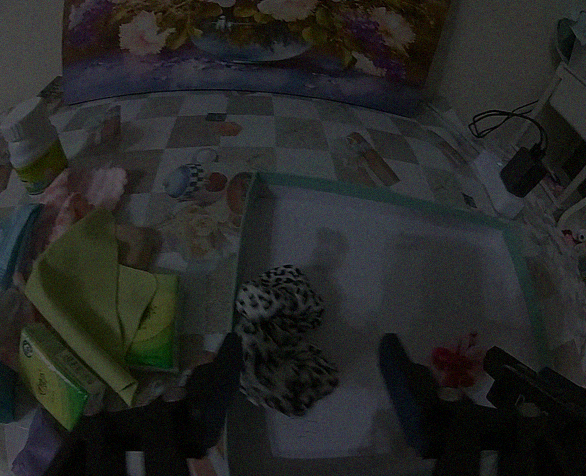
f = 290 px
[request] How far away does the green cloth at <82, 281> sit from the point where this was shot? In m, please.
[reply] 0.155
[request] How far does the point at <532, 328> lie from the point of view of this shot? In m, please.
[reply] 0.211
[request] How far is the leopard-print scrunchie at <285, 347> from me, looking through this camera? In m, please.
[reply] 0.156
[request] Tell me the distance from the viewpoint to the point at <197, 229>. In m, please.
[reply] 0.232
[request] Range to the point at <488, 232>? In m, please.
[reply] 0.283
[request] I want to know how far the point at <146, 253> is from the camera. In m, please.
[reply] 0.205
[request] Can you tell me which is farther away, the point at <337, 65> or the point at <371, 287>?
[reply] point at <337, 65>
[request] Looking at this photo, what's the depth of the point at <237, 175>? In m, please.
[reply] 0.274
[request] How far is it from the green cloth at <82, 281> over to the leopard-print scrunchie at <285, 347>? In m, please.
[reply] 0.144
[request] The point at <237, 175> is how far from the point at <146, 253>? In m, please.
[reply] 0.116
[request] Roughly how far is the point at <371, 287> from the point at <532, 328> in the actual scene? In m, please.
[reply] 0.194
